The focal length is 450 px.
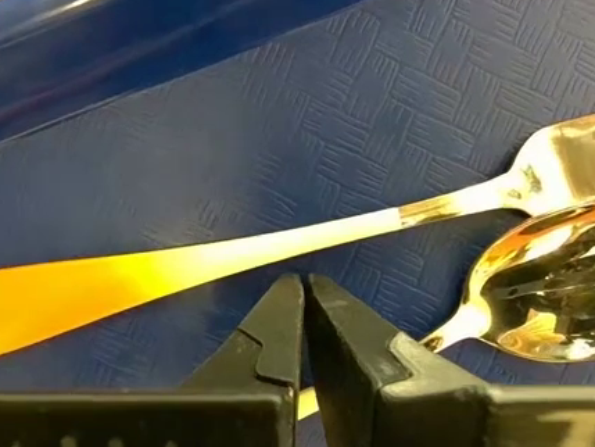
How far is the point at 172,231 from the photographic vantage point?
11.8 cm

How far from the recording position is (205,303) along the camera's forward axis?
0.118 meters

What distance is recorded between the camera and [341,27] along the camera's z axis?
12.3cm

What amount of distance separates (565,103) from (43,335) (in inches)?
6.00

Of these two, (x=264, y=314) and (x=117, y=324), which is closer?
(x=264, y=314)

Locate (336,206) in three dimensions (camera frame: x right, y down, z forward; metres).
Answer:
(0.010, -0.005, 0.122)

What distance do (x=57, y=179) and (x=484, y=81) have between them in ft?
0.387

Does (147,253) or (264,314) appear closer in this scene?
(264,314)

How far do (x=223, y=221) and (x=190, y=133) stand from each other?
2.5 centimetres

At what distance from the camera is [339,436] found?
81 mm

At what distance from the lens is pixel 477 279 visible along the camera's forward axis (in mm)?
120

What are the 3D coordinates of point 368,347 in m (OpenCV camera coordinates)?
(0.011, 0.019, 0.071)

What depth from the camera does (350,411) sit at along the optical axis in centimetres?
7.3

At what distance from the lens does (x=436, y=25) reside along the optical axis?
12.4cm

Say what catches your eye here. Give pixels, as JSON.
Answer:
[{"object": "spoon", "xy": [583, 292]}]

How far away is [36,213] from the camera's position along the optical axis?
116mm

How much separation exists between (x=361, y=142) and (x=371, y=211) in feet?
0.061
